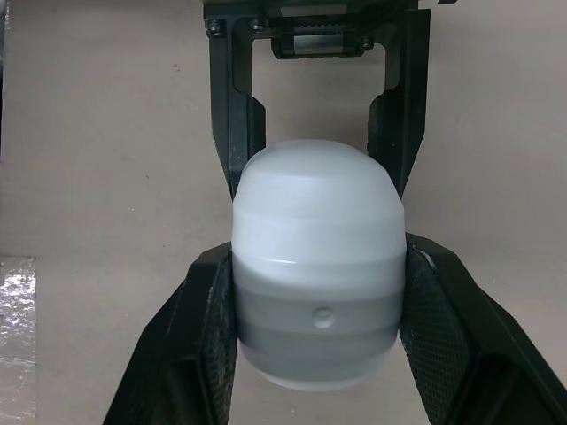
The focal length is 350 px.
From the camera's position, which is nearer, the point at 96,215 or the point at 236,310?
the point at 236,310

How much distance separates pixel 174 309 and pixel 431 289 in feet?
0.167

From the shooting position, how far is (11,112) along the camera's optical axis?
195mm

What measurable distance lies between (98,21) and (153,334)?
0.651 ft

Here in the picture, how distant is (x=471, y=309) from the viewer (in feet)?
0.204

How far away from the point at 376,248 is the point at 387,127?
0.051 m

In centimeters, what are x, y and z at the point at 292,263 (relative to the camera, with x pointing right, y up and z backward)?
(0.2, -1.0, -7.3)

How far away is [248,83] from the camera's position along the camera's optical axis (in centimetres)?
12.1

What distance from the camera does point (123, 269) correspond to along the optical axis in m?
0.192

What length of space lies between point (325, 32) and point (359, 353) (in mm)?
110

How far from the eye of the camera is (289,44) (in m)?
0.132

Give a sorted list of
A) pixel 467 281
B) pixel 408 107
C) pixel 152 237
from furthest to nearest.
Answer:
1. pixel 152 237
2. pixel 408 107
3. pixel 467 281

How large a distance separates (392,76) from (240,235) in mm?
76

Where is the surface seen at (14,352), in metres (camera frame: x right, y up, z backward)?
(-0.157, -0.081, -0.199)

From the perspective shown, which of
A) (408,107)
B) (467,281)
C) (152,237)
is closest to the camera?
(467,281)

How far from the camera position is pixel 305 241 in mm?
72

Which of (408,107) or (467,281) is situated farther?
(408,107)

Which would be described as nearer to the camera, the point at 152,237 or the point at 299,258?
the point at 299,258

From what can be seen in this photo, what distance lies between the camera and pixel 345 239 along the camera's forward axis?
0.238 ft

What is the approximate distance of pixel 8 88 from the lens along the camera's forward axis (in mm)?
195

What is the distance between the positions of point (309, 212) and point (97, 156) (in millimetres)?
165

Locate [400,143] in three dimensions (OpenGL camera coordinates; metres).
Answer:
(0.036, 0.022, -0.108)

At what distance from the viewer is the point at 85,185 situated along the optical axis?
192 millimetres
